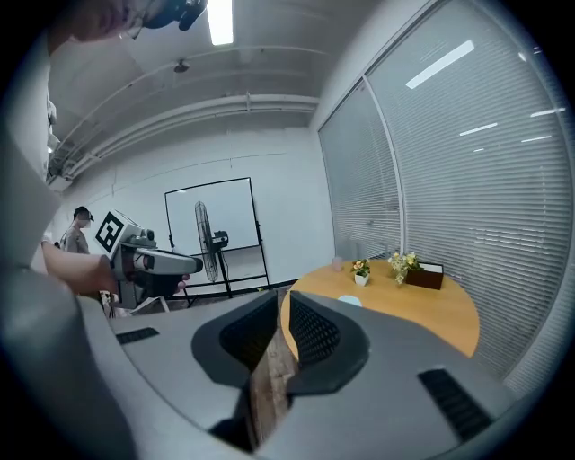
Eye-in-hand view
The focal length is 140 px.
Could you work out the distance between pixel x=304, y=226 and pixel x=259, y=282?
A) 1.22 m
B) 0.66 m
A) 1.22 m

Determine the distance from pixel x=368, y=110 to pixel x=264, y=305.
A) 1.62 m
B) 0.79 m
A) 1.62 m

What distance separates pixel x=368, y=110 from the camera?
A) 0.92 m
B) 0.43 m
A) 0.92 m

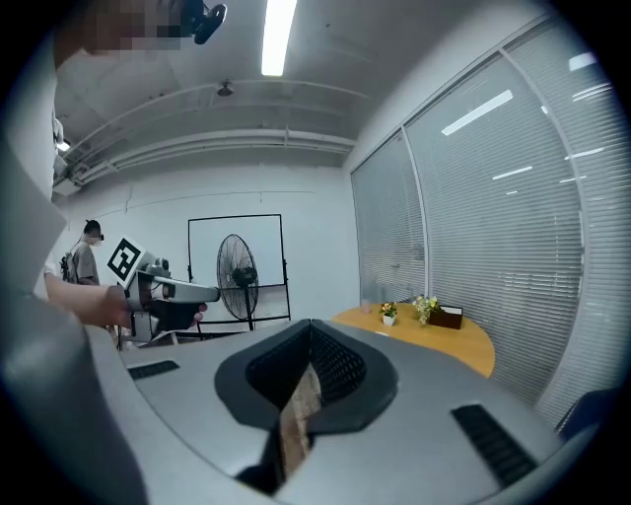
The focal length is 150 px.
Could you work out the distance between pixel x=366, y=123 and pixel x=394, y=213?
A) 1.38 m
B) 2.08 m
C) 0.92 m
A) 1.38 m

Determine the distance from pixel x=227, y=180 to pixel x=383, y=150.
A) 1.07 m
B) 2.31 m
B) 2.31 m

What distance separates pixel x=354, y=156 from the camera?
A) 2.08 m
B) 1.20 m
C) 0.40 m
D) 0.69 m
A) 2.08 m

